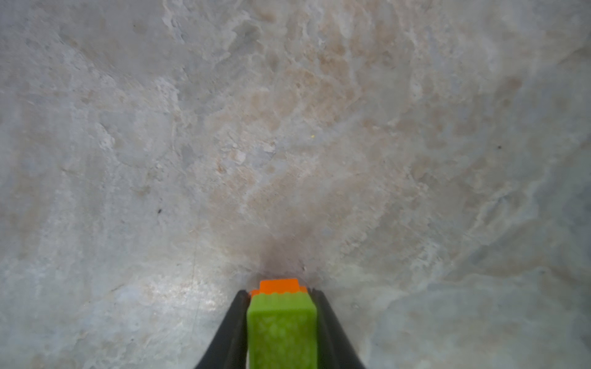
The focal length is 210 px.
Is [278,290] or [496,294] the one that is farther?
[496,294]

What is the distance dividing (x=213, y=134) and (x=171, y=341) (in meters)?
0.107

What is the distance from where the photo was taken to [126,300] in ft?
0.366

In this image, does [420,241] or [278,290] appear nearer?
[278,290]

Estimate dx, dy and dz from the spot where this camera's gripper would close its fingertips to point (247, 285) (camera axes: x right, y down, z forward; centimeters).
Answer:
(-1.6, 0.0, 1.7)

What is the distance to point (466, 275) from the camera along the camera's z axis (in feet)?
0.368

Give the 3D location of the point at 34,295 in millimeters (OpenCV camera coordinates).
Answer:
(-132, 57, 112)

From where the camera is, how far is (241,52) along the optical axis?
0.113 meters

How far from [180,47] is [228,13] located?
32mm

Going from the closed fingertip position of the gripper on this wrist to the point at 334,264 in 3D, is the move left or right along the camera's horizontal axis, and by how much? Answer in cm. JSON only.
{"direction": "right", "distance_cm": 3.1}

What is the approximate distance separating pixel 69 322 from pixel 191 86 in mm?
137

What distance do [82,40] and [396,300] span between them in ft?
0.711

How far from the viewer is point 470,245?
0.369ft

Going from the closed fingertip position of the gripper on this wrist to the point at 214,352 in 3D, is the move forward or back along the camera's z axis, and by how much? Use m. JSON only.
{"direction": "back", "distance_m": 0.033}

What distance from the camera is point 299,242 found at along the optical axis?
0.112 metres

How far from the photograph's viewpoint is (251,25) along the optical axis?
0.113 m

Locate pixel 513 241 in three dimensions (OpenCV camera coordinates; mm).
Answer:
(127, 29, 113)

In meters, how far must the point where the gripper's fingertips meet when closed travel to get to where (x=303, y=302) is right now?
0.020

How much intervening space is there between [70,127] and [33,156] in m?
0.025

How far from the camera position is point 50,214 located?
4.41 inches

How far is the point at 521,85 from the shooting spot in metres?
0.113

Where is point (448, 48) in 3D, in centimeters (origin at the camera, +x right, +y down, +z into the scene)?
(9.3, -7.0, 11.3)

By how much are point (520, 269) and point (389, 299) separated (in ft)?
0.240

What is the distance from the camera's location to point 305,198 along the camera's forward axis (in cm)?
11.2
